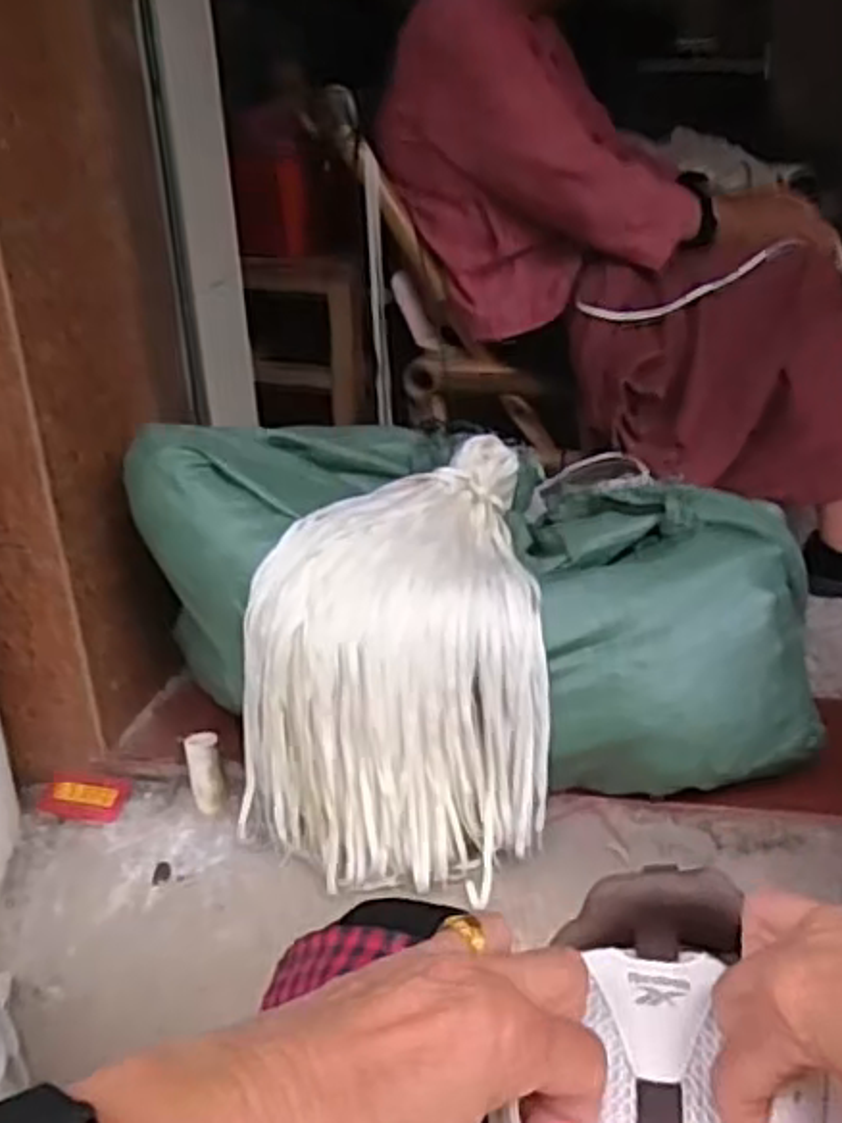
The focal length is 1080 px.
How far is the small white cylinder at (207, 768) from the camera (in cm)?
108.1
